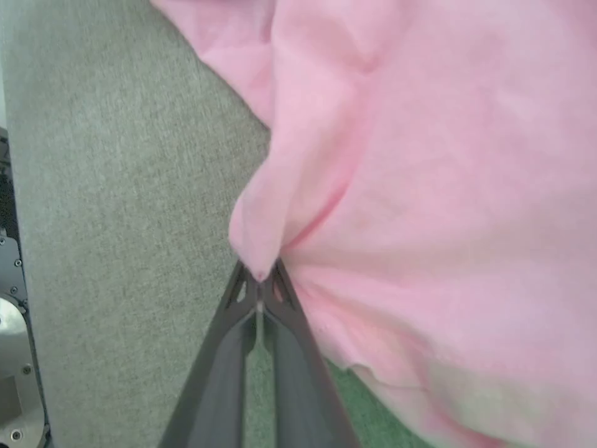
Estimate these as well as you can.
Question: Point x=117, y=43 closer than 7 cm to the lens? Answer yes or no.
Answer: No.

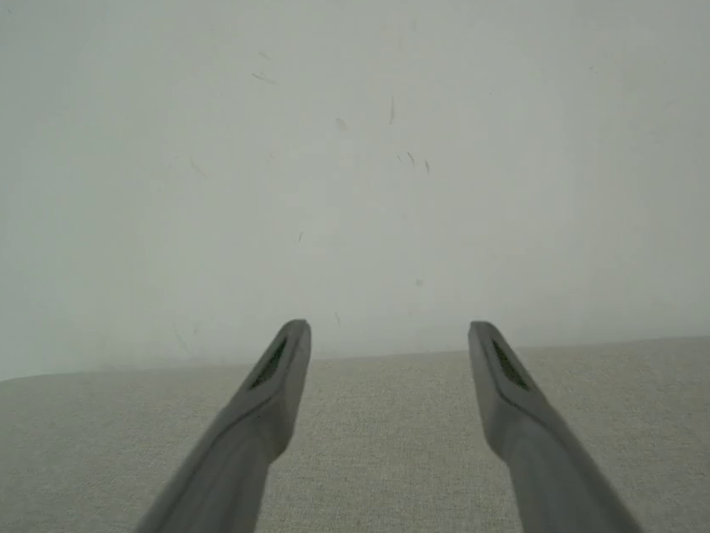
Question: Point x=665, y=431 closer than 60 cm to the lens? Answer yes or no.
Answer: Yes.

